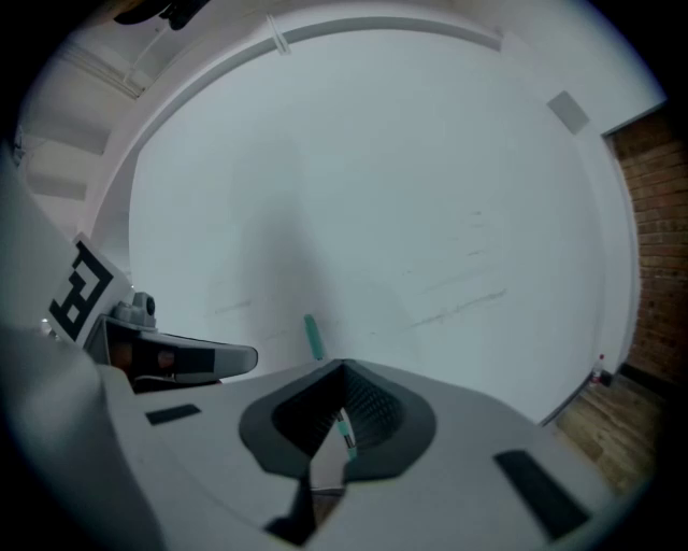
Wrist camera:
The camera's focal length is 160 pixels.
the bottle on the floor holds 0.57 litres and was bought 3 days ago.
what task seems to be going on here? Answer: marking or wiping a white surface
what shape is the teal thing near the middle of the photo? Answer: it's long and thin, like a stick.
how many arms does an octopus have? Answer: an octopus has eight arms.
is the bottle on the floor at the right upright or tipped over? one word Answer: upright
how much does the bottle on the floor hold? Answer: the bottle holds 0.57 litres.
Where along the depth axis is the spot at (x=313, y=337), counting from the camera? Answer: 36.0 centimeters
